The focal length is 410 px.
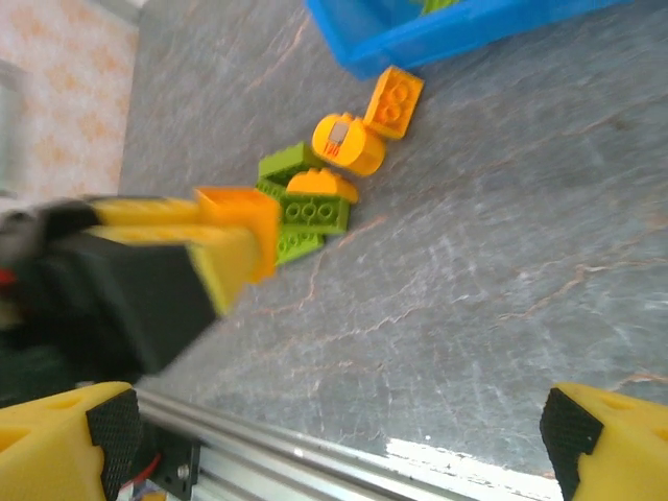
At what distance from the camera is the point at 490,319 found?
281 millimetres

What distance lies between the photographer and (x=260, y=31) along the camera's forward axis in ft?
1.690

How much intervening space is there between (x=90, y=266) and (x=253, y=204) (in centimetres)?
7.4

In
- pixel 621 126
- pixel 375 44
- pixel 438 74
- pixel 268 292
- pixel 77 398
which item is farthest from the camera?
pixel 268 292

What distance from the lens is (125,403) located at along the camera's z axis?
0.289ft

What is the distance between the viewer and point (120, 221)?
183 millimetres

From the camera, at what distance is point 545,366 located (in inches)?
10.03

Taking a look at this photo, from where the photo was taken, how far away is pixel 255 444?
410 mm

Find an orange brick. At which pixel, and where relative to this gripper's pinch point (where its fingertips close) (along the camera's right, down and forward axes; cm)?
(394, 101), offset (4.5, -15.5, 24.2)

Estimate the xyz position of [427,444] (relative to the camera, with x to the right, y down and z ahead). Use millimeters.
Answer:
(65, 144, 296)

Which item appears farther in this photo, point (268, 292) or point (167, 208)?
point (268, 292)

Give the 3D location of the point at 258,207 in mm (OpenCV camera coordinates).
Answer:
(-37, -18, 187)

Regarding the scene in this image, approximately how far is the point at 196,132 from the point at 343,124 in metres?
0.311

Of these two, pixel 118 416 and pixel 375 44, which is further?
pixel 375 44

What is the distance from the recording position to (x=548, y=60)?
28.2cm

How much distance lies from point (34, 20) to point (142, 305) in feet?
2.785

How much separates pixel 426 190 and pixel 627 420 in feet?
0.881

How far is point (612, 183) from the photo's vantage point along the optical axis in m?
0.247
